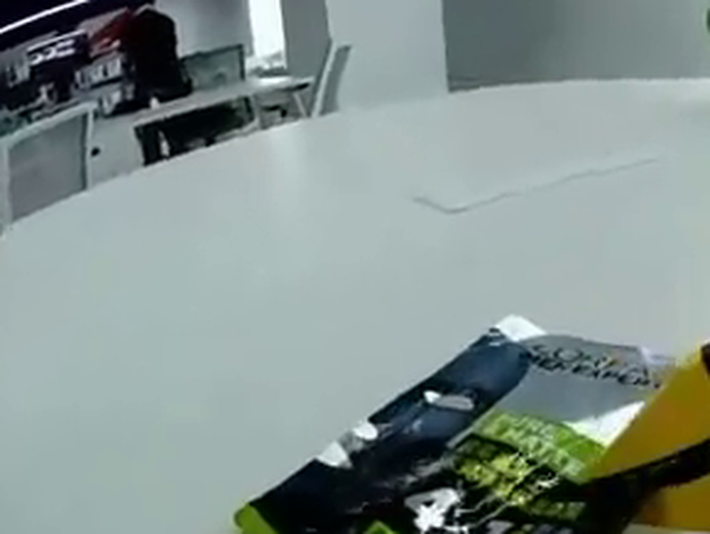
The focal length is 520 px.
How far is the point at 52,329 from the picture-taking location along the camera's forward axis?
331 mm

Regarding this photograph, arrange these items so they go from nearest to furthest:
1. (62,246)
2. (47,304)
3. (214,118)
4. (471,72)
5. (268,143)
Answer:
1. (47,304)
2. (62,246)
3. (268,143)
4. (214,118)
5. (471,72)

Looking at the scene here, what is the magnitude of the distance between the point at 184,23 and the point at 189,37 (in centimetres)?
16.9

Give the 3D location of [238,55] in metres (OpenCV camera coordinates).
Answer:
(-0.898, -1.566, 3.566)

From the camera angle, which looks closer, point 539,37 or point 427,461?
point 427,461

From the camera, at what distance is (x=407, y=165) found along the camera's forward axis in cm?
53.2

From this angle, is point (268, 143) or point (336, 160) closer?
point (336, 160)

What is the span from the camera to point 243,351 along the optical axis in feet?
0.857

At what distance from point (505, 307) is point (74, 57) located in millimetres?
4429

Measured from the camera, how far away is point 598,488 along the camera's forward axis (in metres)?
0.124

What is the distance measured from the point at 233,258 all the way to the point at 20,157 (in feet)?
4.179

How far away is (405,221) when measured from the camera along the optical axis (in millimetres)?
386

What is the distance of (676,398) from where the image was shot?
11.0 centimetres

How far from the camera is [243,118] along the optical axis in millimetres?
3301

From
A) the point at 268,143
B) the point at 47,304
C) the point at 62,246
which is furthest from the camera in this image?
the point at 268,143

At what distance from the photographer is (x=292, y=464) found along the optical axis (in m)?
0.184

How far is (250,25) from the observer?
4935 mm

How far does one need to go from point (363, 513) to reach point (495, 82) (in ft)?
11.802

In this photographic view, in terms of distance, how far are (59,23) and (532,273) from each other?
5.442 m

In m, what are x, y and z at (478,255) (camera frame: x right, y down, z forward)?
(0.076, -0.007, 0.315)

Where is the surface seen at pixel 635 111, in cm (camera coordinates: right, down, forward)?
(44.6, -27.4, 74.5)

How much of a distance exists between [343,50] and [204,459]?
5.910 feet

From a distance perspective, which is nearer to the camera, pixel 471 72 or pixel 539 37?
pixel 539 37
